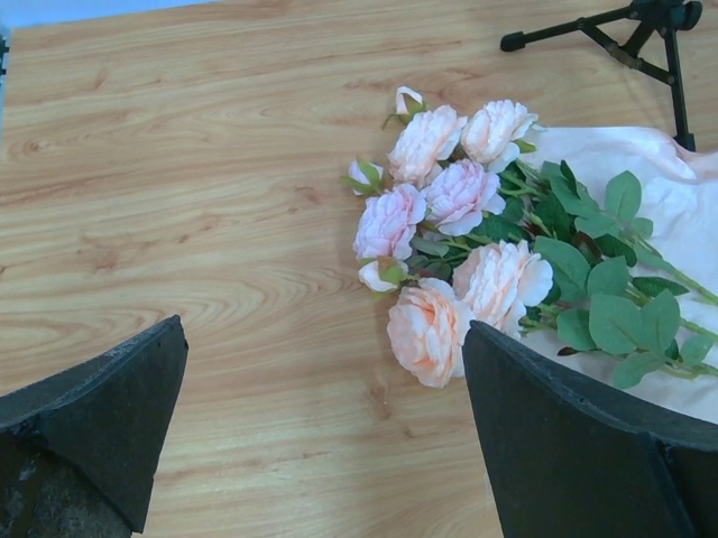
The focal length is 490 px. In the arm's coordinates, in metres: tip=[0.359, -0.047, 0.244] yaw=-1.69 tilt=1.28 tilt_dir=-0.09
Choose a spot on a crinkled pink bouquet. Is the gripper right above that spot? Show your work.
Crinkled pink bouquet: pixel (489, 241)
Spot straight below the gripper: (346, 411)
Error right in the picture ~ 0.105 m
Error up in the picture ~ 0.115 m
Picture right, in the arm's axes = (cos(yaw), sin(yaw)) = (cos(-1.69), sin(-1.69)) = (-0.119, -0.993)
Picture up, in the arm's axes = (-sin(yaw), cos(yaw)) = (0.993, -0.119)
Move = error right * picture right + error up * picture up = 0.105 * (-0.119, -0.993) + 0.115 * (0.993, -0.119) = (0.102, -0.118) m
Goal = tip + move = (0.359, -0.047) + (0.102, -0.118) = (0.461, -0.165) m
Distance to move = sqrt(0.102**2 + (-0.118)**2) = 0.156 m
Lined up (within 0.02 m)? 0.156 >= 0.02, so no
